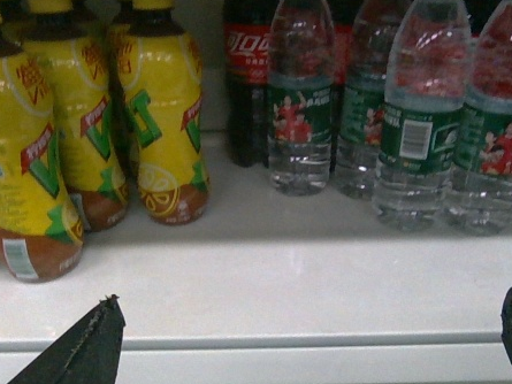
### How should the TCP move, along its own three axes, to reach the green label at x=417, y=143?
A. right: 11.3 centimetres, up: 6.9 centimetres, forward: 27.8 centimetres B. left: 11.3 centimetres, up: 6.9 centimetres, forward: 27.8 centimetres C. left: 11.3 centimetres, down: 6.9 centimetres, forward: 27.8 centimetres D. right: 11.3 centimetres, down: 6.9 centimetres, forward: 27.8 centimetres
D.

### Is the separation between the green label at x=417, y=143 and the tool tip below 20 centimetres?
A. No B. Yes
A.

